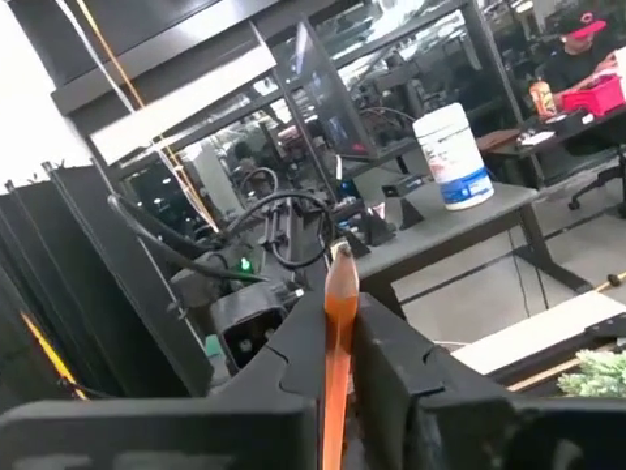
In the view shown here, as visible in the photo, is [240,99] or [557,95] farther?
[240,99]

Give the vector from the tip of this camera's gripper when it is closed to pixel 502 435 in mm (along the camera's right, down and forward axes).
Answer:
(10, 0, -71)

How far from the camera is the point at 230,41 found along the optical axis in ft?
10.486

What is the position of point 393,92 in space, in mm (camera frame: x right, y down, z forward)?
(238, -425, 1265)

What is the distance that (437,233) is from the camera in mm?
932

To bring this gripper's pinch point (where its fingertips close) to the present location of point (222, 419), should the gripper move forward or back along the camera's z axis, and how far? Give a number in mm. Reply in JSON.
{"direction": "back", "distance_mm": 75}

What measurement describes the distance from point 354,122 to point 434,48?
302.1cm

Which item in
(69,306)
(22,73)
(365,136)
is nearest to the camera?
(365,136)

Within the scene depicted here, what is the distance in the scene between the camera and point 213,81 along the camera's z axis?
3.226 metres

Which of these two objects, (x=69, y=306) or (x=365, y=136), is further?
(x=69, y=306)

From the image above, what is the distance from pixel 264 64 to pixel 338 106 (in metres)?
2.504

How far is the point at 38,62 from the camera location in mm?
2951

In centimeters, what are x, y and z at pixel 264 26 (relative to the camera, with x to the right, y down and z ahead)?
(-37.9, -160.5, 324.1)

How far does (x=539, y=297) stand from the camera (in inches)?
86.28

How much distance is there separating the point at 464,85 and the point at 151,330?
3101 mm

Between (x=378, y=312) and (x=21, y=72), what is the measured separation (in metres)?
3.561

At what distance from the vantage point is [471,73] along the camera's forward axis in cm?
357.0

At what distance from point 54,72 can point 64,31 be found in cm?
29.7

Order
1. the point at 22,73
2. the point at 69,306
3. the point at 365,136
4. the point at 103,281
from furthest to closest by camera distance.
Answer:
the point at 22,73 > the point at 103,281 > the point at 69,306 > the point at 365,136

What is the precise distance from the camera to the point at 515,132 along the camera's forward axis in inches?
107.80

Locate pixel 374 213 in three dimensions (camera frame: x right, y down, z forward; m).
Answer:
(0.151, -0.053, 1.041)

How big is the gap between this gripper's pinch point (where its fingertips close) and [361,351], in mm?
26

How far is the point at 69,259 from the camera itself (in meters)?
2.411

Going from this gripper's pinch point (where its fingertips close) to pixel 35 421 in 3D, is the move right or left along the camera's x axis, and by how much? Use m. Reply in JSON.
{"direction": "left", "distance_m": 0.030}

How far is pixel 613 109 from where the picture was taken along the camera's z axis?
2253mm

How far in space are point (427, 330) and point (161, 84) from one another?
257.4 centimetres

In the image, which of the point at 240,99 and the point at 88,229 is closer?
the point at 88,229
